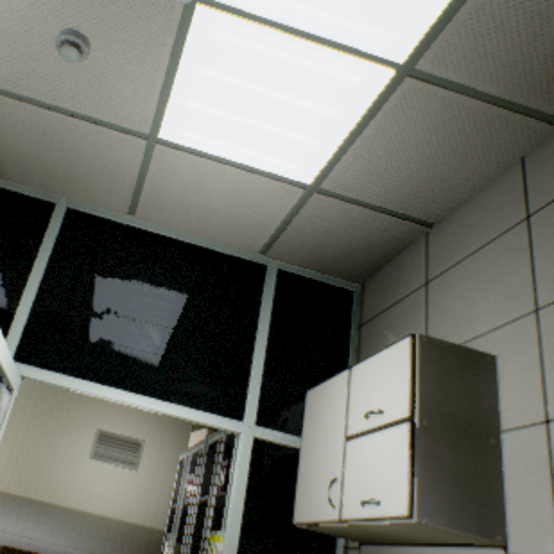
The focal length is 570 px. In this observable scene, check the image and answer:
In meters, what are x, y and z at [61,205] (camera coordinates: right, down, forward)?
(-1.54, -0.51, 3.88)

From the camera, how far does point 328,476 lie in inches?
124

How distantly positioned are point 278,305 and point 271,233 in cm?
55

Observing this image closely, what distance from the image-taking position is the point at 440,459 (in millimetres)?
2560

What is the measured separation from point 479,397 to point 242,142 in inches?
68.4

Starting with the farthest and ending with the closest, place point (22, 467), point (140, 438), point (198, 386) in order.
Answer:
point (140, 438) → point (22, 467) → point (198, 386)

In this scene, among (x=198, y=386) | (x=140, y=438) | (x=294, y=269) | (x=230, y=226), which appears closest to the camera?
(x=198, y=386)

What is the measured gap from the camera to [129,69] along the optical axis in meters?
2.79

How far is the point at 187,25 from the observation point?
8.39 feet

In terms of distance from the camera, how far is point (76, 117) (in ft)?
10.4

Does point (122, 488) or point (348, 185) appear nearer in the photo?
point (348, 185)

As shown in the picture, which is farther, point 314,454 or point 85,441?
point 85,441

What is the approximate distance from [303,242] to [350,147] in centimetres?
104

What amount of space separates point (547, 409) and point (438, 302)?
1037 millimetres

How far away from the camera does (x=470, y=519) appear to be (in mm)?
2504

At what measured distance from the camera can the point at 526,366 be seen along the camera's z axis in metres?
2.69

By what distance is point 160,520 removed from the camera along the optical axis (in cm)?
827

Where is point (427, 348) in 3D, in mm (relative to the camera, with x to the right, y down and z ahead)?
(651, 318, 2767)

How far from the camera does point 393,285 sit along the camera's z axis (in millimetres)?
4028

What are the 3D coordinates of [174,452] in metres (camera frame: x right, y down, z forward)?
(-1.61, 2.67, 8.72)

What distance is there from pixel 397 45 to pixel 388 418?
1.66 m

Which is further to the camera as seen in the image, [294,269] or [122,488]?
[122,488]

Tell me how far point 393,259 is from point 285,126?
1.46m
